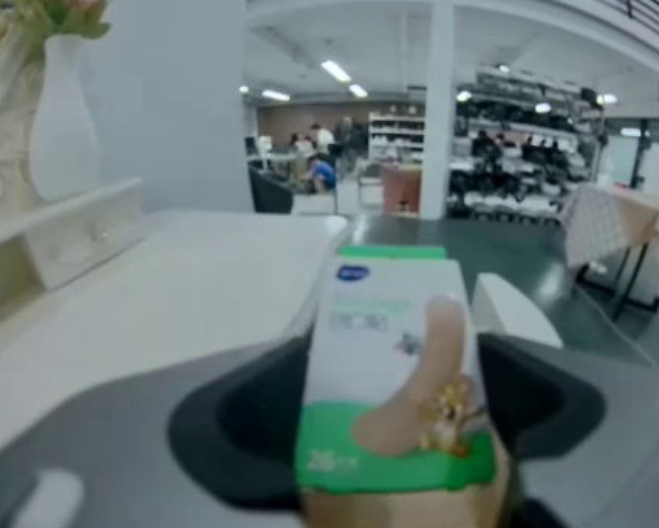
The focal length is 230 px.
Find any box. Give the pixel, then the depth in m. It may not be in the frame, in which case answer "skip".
column 399, row 369, 0.080 m
